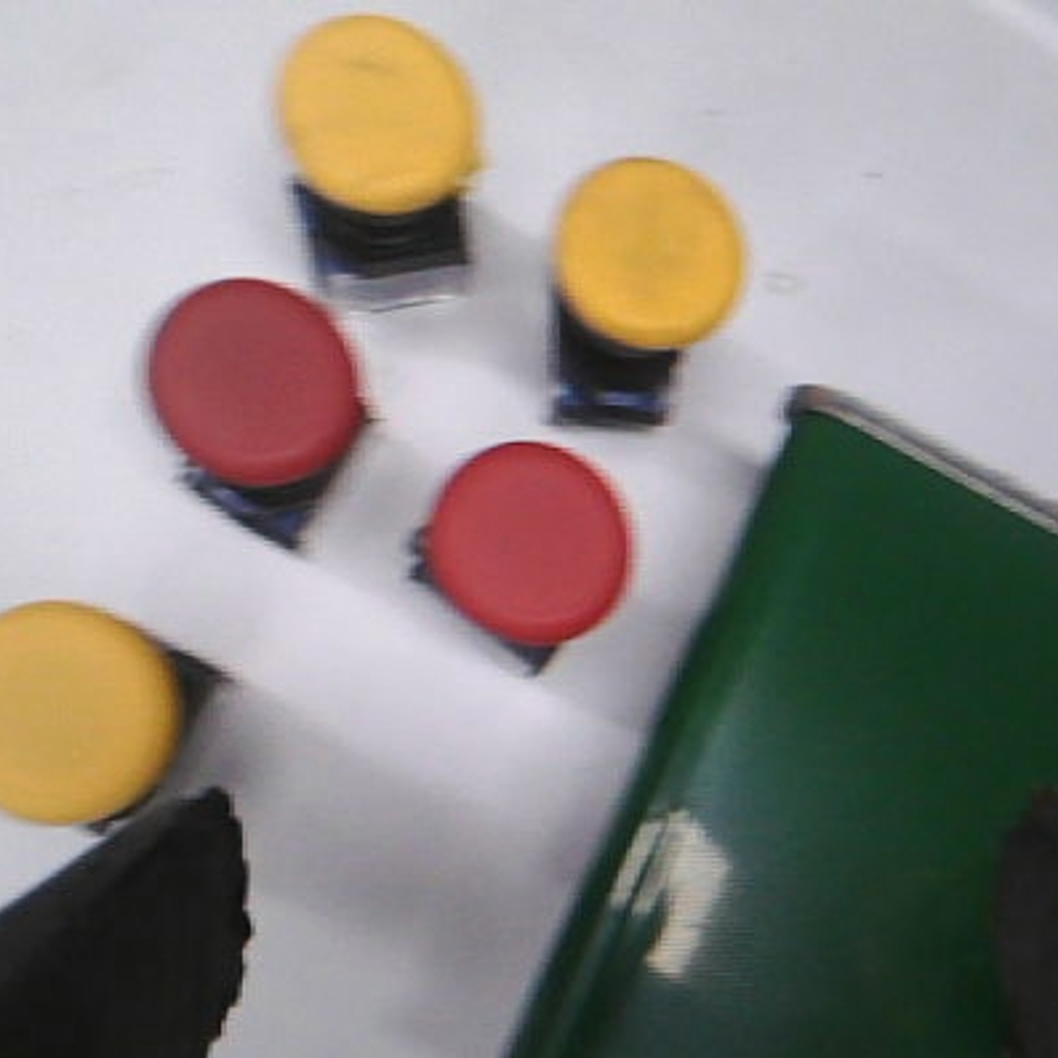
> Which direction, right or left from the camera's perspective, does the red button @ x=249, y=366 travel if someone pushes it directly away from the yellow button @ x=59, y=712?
right
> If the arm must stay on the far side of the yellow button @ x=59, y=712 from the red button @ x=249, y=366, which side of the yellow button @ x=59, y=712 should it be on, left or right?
left
